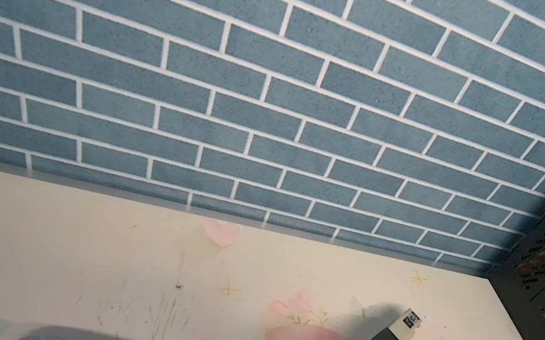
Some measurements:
[request] Can you tell how much farther the camera is from the spot at pixel <481, 252> than from the spot at pixel <140, 85>? A rough figure will do.
[reply] about 16 centimeters
[request] how much behind the spot at pixel <352, 154> is the spot at pixel <422, 243>
A rough figure will do.
[reply] about 10 centimeters
[request] For this image, determine the depth of the spot at pixel <334, 1>. A rough figure will do.
[reply] about 43 centimeters
[request] How far is the spot at pixel <140, 85> to the spot at pixel <230, 130>? A rough figure will do.
[reply] about 12 centimeters
[request] What depth would a depth sensor at the camera report for the spot at pixel <265, 116>? A rough figure will do.
[reply] about 50 centimeters
[request] depth of the spot at pixel <230, 130>
A rough figure will do.
[reply] about 51 centimeters
[request] How far from the spot at pixel <422, 243> is the spot at pixel <334, 1>? A rough figure will do.
[reply] about 41 centimeters
[request] Measure the straight-line distance from the spot at pixel <481, 252> to the spot at pixel <265, 116>. A rough figure will do.
[reply] about 46 centimeters
